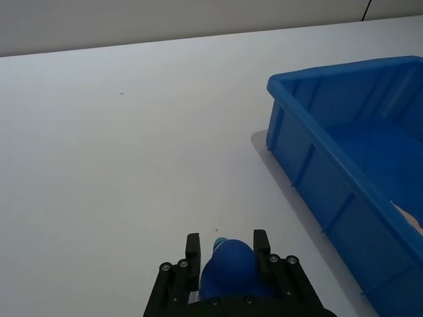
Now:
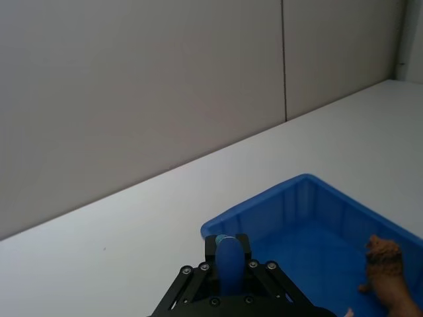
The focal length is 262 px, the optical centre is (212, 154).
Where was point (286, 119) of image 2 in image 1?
[363, 19]
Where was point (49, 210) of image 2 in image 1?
[55, 37]
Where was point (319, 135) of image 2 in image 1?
[404, 44]
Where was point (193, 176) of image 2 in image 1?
[239, 47]
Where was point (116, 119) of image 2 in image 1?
out of view
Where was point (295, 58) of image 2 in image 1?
out of view
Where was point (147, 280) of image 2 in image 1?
[173, 136]
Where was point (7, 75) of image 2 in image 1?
out of view
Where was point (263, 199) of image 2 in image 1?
[358, 68]
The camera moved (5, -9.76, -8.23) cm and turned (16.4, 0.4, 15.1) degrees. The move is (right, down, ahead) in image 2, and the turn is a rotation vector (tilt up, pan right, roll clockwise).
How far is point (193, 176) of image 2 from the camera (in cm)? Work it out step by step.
Same point in image 1: (239, 47)
Lens distortion: small
Corrected for the turn = (239, 47) rotated by (-16.4, -0.4, -15.1) degrees = (218, 124)
Shift in y = 124 - 176 = -52 px
Pixels from centre = 124 - 154 = -30 px
Depth = (focal length * move down - pixels from centre * move ahead) / shift = (262 * (-9.76) - (-30) * (-8.23)) / (-52) = (-2557.12 - 246.9) / (-52) = -2804.02 / (-52) = 53.9 cm
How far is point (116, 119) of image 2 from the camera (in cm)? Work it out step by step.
Same point in image 1: out of view, so can't triangulate
Estimated depth: about 47.9 cm
